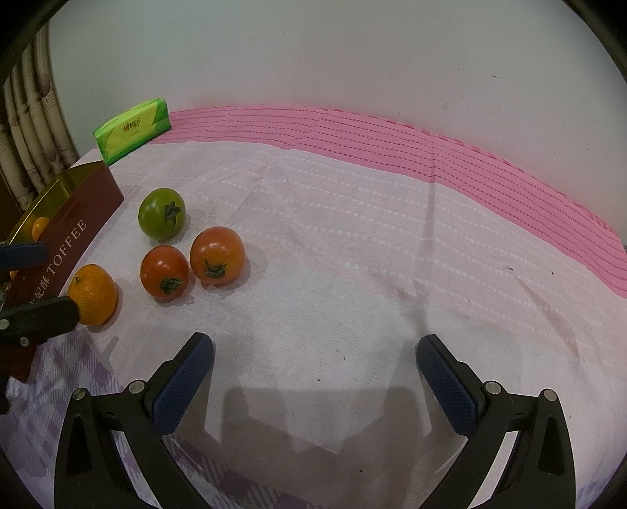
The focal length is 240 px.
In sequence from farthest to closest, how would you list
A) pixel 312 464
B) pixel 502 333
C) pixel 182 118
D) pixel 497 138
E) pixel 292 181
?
pixel 182 118 → pixel 497 138 → pixel 292 181 → pixel 502 333 → pixel 312 464

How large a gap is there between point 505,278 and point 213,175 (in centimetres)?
26.4

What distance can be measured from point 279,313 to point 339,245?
0.06 m

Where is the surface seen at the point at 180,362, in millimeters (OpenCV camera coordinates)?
(-49, 38, 77)

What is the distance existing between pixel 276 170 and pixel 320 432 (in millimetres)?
202

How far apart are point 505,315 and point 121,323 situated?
0.820 feet

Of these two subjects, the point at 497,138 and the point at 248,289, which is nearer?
the point at 248,289

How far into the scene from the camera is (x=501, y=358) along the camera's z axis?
0.332 ft

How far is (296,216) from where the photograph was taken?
6.67 inches

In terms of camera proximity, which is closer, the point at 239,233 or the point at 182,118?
the point at 239,233

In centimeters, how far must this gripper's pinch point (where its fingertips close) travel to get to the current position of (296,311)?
1.4

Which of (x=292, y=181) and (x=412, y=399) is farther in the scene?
(x=292, y=181)

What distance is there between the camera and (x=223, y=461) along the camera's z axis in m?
0.08

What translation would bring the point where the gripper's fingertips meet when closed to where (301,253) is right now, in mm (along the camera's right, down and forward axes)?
(-7, -42, 20)

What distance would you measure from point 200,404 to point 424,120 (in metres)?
0.39

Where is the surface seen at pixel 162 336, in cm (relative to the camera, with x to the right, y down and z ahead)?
(-8.5, 4.3, 11.6)

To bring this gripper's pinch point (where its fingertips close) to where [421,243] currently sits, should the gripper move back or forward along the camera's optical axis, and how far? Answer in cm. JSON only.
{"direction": "forward", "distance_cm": 2.3}

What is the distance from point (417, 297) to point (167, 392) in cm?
12.9

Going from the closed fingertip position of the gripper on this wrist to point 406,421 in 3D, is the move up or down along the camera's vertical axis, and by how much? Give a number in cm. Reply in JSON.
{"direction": "down", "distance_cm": 3.8}

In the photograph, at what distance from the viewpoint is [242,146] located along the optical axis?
243mm

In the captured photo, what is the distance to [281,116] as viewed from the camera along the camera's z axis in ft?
0.98

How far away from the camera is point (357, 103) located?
294 mm

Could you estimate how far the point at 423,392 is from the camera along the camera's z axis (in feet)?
0.32

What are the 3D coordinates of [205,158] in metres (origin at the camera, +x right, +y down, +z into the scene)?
(-0.117, -0.116, 0.234)

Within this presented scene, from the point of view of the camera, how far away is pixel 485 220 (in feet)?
0.55

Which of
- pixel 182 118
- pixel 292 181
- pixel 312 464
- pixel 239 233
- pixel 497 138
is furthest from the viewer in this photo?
pixel 182 118

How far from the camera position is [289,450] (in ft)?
0.27
